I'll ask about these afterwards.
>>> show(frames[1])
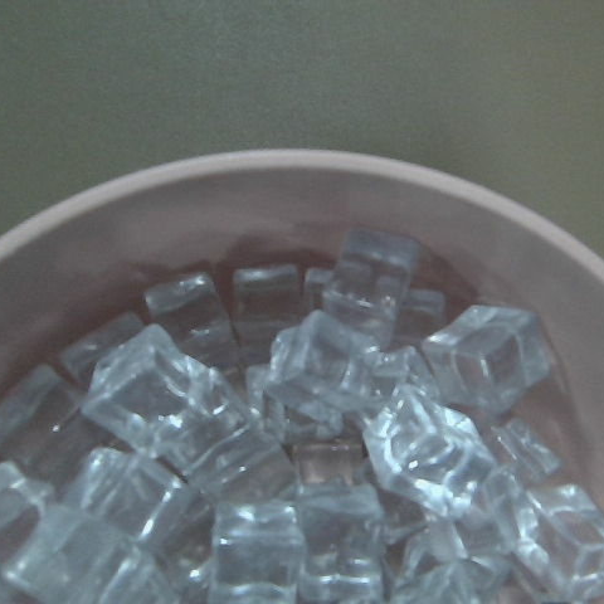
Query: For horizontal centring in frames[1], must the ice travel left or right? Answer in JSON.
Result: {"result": "left"}
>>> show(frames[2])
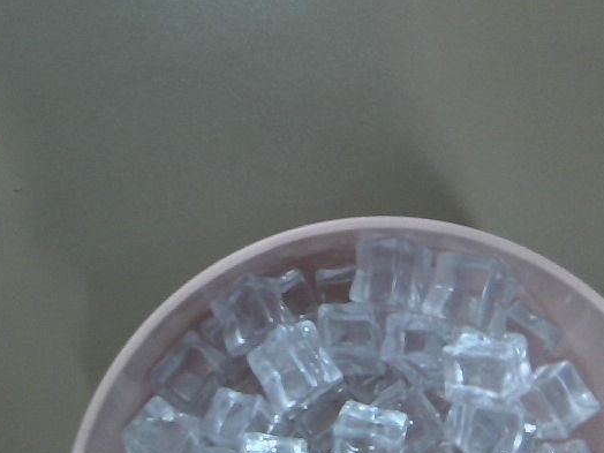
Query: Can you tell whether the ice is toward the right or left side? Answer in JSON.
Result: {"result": "right"}
